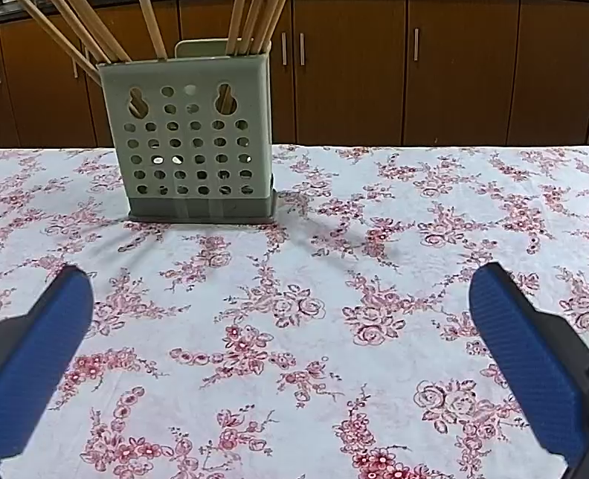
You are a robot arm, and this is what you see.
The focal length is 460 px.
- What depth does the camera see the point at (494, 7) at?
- approx. 1.28 m
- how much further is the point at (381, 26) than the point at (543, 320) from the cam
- approx. 1.25 m
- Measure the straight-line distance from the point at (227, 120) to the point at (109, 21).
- approx. 1.32 m
